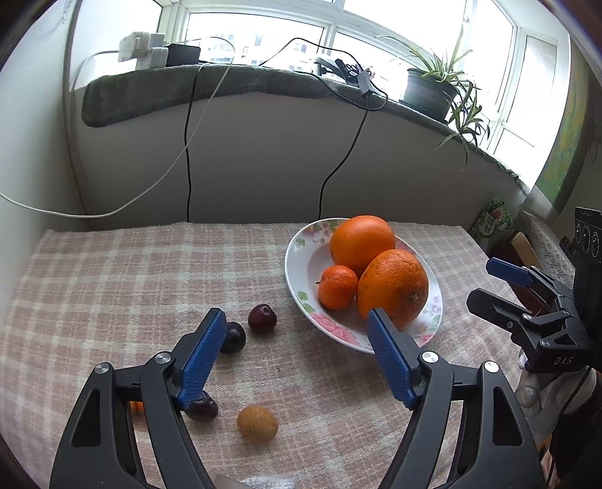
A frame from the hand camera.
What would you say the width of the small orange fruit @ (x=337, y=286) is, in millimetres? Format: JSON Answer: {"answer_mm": 33}
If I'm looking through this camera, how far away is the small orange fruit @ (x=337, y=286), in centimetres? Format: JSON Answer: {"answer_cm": 19.5}
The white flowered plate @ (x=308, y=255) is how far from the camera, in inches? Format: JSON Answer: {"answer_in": 9.5}
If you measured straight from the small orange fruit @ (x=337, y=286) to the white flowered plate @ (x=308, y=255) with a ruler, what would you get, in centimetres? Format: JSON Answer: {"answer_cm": 5.8}
